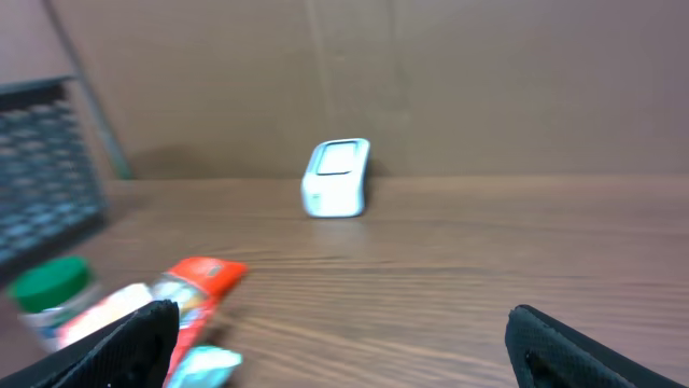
The surface at (103, 23) and the surface at (359, 174) differ in depth, and the closer of them is the surface at (359, 174).
Measured point to point, the surface at (359, 174) and the surface at (532, 120) are 0.279 m apart.
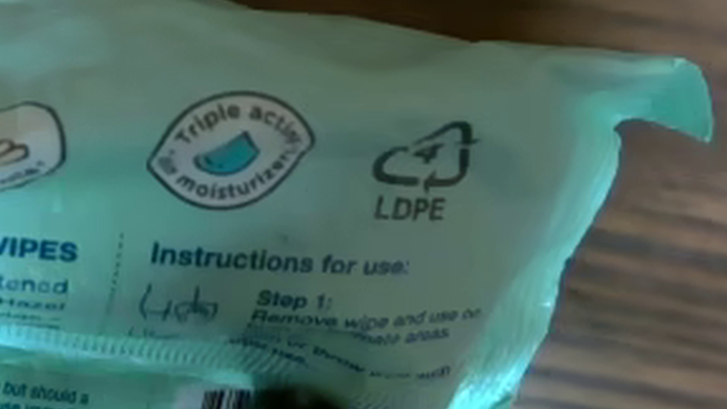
The surface at (44, 16) and the surface at (546, 369) differ in depth, and the closer of them is the surface at (44, 16).
Measured point to point, the surface at (44, 16) and the surface at (89, 6) are 0.005 m apart.
